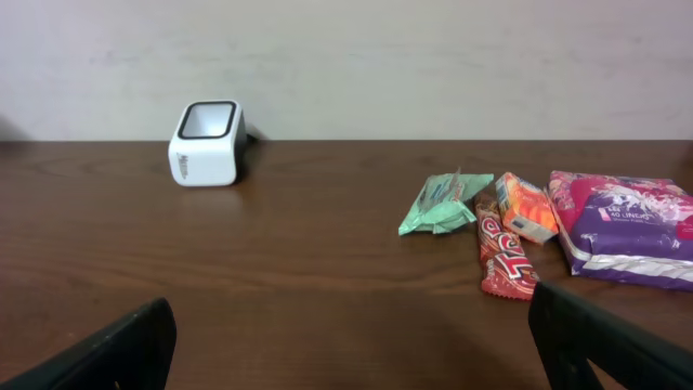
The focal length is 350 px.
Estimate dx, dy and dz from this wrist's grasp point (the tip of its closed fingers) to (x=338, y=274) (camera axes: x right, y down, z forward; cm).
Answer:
(-0.5, 4.4, 24.6)

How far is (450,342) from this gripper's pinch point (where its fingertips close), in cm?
21.5

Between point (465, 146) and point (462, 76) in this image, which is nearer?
point (462, 76)

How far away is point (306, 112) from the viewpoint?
59.5 centimetres

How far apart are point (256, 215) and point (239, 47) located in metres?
0.286

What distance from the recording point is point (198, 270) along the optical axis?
0.348 m

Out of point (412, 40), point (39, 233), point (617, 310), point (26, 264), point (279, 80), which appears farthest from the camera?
point (279, 80)

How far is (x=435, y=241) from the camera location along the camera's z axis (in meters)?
0.381

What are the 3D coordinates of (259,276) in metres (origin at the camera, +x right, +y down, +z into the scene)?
(-0.081, 0.080, 0.339)

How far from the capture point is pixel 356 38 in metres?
0.530

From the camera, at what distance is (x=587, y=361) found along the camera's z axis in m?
0.069

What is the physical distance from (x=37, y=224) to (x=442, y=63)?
0.586 m

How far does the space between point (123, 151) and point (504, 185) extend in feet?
1.946

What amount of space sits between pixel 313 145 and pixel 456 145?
9.50 inches

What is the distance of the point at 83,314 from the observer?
11.93 inches

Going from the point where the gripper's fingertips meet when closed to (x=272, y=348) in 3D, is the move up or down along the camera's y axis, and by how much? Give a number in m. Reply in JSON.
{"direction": "down", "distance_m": 0.086}

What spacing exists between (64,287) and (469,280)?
38.5cm

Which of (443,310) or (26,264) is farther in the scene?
(26,264)

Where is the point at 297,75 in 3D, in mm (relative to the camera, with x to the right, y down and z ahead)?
(-74, -190, 563)

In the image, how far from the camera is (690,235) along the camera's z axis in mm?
294

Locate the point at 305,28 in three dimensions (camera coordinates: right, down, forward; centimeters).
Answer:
(-5.6, -24.8, 52.6)

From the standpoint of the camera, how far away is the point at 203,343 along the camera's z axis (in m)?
0.277

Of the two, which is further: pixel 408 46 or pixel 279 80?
pixel 279 80

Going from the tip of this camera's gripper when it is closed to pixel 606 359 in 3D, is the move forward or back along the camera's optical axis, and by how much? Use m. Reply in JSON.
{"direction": "back", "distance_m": 0.029}

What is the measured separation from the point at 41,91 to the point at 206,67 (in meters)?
0.302

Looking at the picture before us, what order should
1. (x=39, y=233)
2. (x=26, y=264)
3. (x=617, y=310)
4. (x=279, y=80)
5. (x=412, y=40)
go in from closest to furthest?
(x=617, y=310)
(x=26, y=264)
(x=39, y=233)
(x=412, y=40)
(x=279, y=80)

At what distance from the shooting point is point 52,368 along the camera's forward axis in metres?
0.061
